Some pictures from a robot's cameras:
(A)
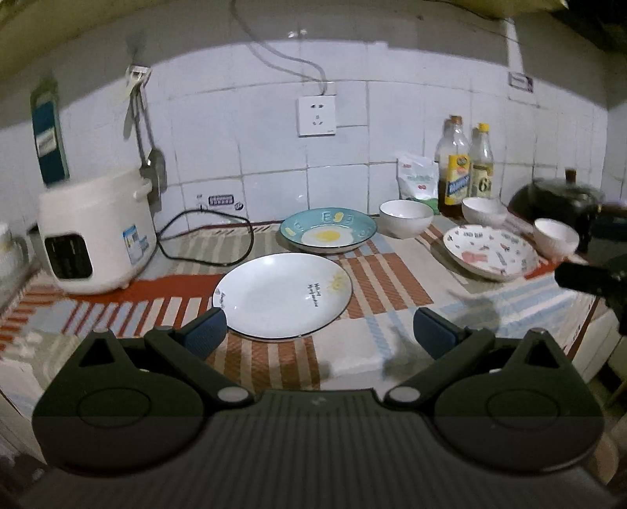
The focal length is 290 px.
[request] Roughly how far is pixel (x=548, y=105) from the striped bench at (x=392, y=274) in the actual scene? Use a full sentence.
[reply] Pixel (x=548, y=105) and the striped bench at (x=392, y=274) are 851 mm apart.
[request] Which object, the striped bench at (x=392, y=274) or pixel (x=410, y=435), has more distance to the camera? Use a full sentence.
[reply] Of the striped bench at (x=392, y=274) and pixel (x=410, y=435), the one farther from the camera is the striped bench at (x=392, y=274).
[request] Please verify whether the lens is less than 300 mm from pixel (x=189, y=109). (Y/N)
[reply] N
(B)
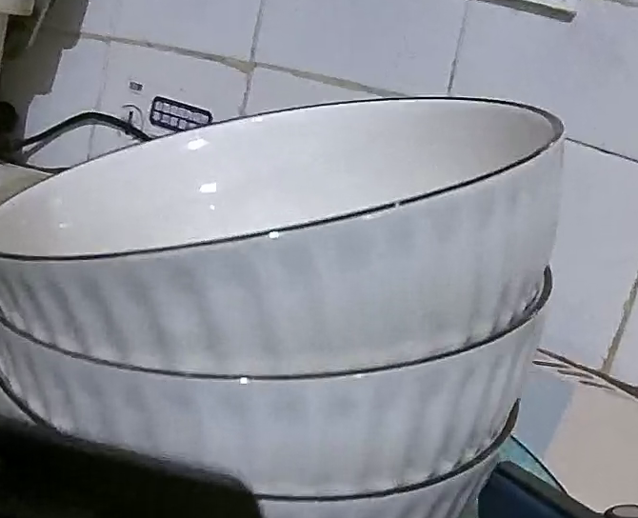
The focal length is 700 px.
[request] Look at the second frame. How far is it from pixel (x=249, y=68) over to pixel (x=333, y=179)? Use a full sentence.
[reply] The estimated distance from pixel (x=333, y=179) to pixel (x=249, y=68) is 369 mm.
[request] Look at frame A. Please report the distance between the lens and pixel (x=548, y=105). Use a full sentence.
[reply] Pixel (x=548, y=105) sits 671 mm from the camera.
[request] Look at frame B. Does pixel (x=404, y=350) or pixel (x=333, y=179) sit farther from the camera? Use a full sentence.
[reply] Looking at pixel (x=404, y=350) and pixel (x=333, y=179), the one further back is pixel (x=333, y=179).
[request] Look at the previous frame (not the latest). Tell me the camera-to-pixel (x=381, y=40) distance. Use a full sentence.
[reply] Along the camera's viewing axis, pixel (x=381, y=40) is 555 mm out.
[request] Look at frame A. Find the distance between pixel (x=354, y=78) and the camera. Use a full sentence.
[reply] The distance between the lens and pixel (x=354, y=78) is 593 mm.
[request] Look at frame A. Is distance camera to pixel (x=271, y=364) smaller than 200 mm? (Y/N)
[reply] N
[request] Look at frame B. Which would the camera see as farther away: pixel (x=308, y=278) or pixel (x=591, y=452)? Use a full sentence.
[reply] Between pixel (x=308, y=278) and pixel (x=591, y=452), the greater distance from the camera belongs to pixel (x=591, y=452).
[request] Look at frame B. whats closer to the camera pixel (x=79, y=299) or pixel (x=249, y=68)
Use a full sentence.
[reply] Between pixel (x=79, y=299) and pixel (x=249, y=68), the one that comes first in depth is pixel (x=79, y=299).
